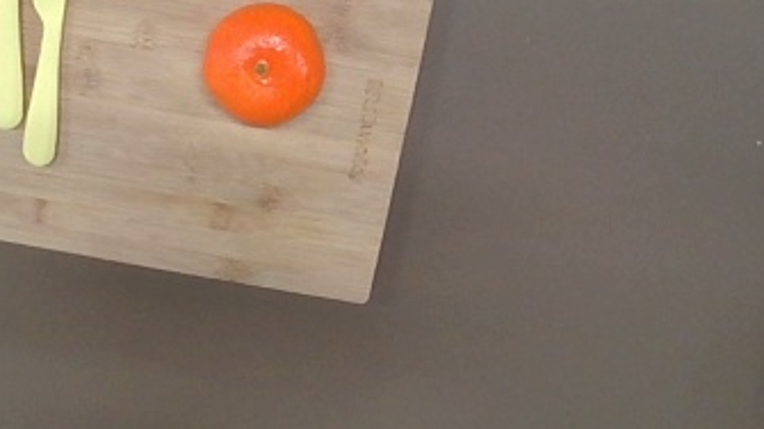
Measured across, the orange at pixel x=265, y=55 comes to 7.3cm.
